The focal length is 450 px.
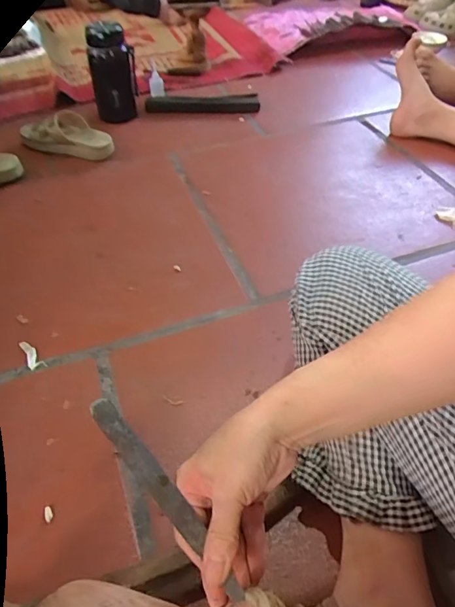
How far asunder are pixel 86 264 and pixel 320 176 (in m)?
0.52

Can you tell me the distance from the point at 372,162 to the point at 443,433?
78.4cm

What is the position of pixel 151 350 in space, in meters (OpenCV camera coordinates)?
(-0.111, 0.069, 0.665)

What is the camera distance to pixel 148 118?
3.617 feet

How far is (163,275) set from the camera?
0.78 meters

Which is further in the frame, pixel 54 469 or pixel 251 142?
pixel 251 142

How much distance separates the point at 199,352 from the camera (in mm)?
665

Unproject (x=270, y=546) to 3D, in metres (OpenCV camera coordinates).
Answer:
(0.047, 0.267, 0.497)

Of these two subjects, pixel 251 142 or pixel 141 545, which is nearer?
pixel 141 545

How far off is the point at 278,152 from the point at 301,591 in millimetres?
877

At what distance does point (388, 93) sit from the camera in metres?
1.34

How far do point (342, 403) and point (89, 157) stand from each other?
2.899ft

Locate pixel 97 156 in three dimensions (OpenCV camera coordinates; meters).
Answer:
(-0.291, -0.330, 1.014)

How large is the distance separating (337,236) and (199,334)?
344 millimetres

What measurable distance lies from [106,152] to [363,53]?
96.6 centimetres

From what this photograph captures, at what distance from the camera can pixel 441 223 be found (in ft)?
2.91

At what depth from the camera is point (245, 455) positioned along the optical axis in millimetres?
312

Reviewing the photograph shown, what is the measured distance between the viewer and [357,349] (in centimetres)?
33.1

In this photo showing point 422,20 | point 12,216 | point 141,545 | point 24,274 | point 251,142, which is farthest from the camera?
point 422,20

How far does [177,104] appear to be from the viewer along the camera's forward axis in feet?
3.79

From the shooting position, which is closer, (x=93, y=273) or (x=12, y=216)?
(x=93, y=273)

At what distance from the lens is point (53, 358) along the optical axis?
2.142 ft

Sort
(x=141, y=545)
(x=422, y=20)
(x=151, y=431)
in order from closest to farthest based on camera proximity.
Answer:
(x=141, y=545)
(x=151, y=431)
(x=422, y=20)
